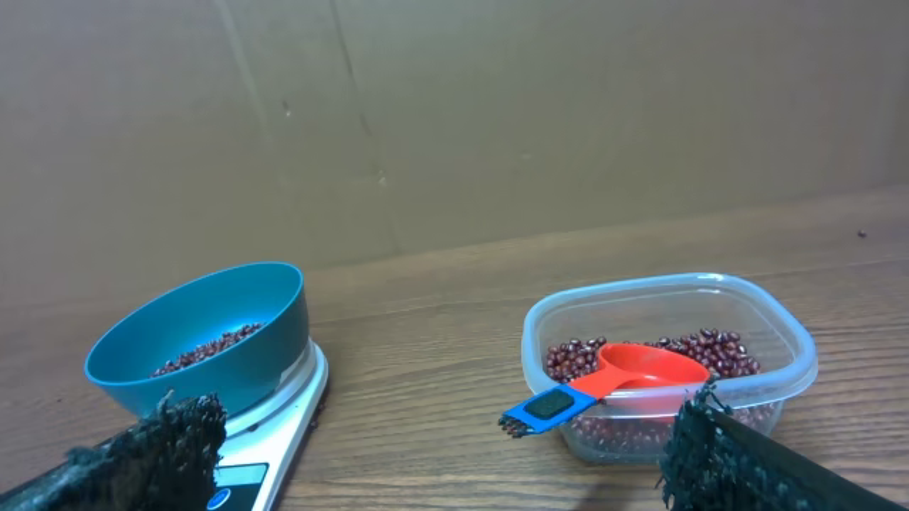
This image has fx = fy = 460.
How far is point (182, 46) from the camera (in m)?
0.57
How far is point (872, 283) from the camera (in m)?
0.39
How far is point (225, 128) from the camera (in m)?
0.61
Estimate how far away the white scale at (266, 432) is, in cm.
35.7
